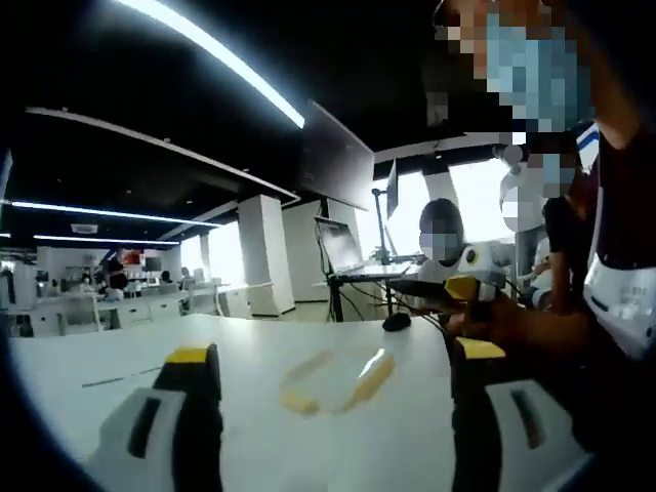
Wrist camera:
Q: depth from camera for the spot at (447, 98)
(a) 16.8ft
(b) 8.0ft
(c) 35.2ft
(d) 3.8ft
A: b
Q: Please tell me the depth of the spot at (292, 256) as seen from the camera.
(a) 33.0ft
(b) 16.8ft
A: b
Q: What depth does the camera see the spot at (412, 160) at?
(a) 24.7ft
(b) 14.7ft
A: b
